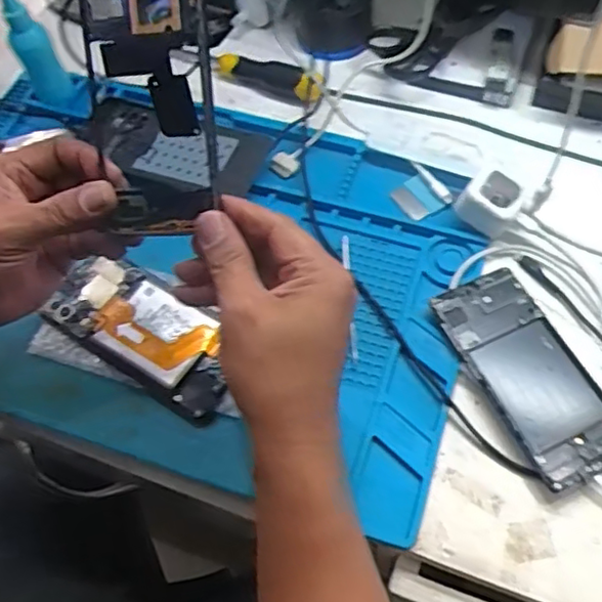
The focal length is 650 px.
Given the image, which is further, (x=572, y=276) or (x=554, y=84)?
(x=554, y=84)

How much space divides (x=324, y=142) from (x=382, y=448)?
0.286 metres

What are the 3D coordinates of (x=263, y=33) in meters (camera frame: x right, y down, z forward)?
(-0.040, -0.290, 0.698)

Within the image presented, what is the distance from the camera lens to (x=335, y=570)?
13.18 inches

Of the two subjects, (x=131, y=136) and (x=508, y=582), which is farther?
(x=131, y=136)

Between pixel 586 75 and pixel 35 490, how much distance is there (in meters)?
0.656

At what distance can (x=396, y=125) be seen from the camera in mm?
582

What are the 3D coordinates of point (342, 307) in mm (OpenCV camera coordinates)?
(23, 4, 351)

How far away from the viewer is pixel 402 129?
0.582 metres

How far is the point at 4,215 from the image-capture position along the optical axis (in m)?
0.395

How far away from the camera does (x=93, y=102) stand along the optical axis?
2.096 ft

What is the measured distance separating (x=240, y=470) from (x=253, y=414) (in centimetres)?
12.0

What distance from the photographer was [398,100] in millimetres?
625

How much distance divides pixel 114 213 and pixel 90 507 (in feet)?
1.275

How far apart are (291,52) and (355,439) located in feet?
1.392

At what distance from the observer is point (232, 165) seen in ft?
1.900

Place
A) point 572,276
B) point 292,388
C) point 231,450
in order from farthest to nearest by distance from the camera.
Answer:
point 572,276
point 231,450
point 292,388

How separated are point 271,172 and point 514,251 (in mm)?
223

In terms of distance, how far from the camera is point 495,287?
1.613 feet

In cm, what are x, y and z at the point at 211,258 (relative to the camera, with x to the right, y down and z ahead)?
(-5.1, -2.4, 37.1)

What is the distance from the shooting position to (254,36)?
700mm

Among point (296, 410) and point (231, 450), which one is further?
point (231, 450)

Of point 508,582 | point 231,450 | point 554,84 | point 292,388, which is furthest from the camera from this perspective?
point 554,84
